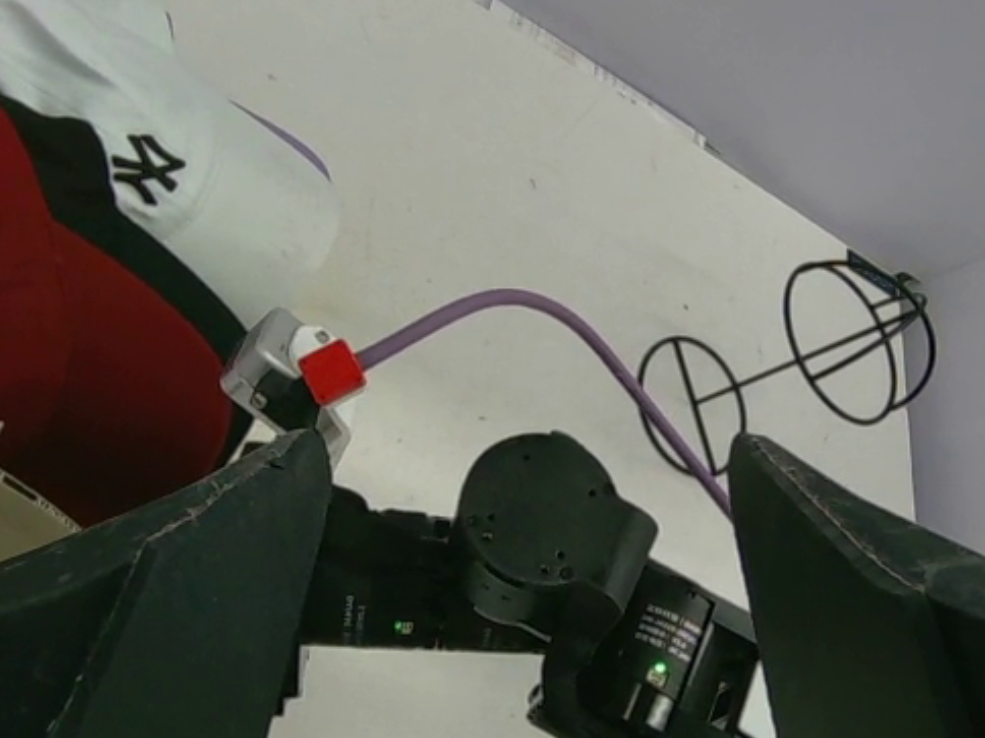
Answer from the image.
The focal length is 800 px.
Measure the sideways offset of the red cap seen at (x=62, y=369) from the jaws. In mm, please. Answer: My estimate is 226 mm to the left.
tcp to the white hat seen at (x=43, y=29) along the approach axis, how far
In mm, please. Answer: About 294 mm, forward only.
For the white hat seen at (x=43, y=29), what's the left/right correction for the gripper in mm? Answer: 251 mm to the left, more or less.
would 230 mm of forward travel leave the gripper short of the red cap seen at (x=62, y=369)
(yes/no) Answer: No
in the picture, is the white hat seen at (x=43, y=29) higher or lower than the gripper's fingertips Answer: In the picture, the white hat seen at (x=43, y=29) appears higher than the gripper's fingertips.
